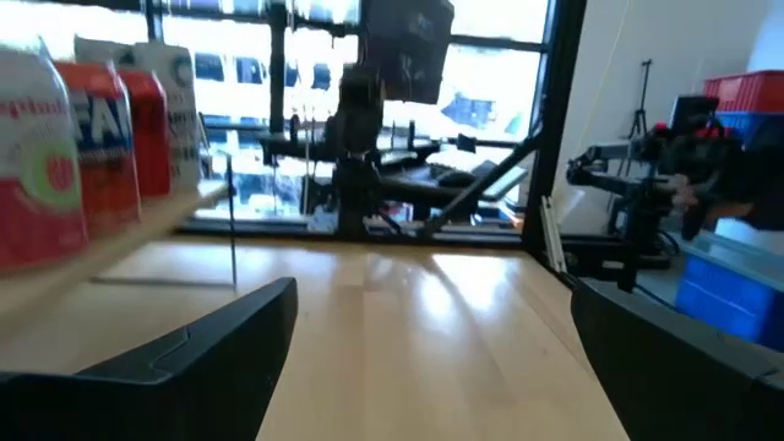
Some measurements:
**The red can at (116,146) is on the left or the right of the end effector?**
Left

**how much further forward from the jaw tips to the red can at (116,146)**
18.6cm

